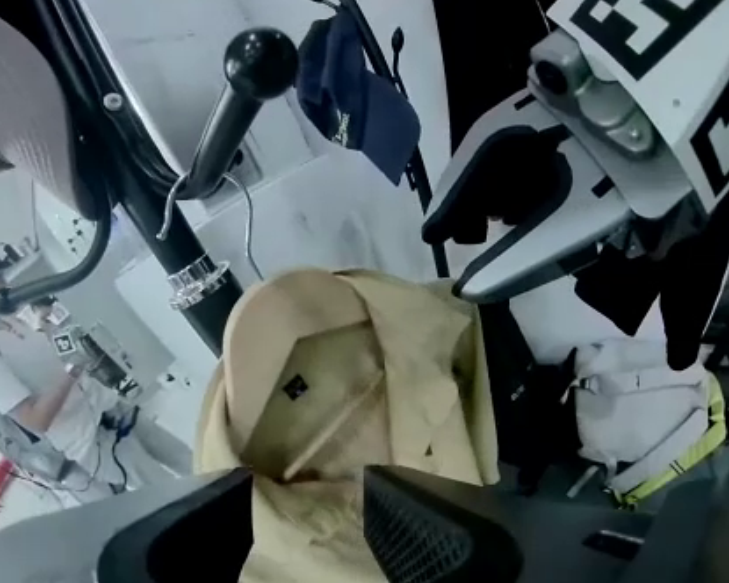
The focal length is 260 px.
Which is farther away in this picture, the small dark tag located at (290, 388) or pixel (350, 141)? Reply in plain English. Of the small dark tag located at (290, 388) and pixel (350, 141), the one farther from the camera is pixel (350, 141).
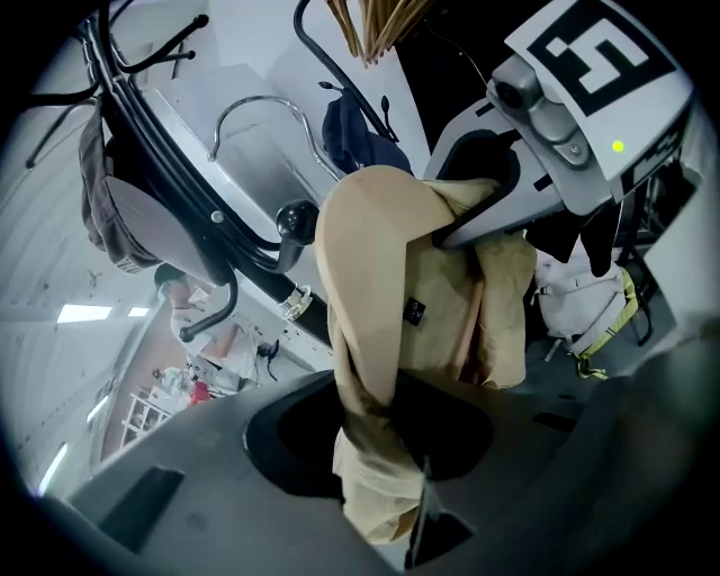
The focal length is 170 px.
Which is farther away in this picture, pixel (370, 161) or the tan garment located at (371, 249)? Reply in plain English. Of pixel (370, 161) and the tan garment located at (371, 249), the one farther from the camera is pixel (370, 161).
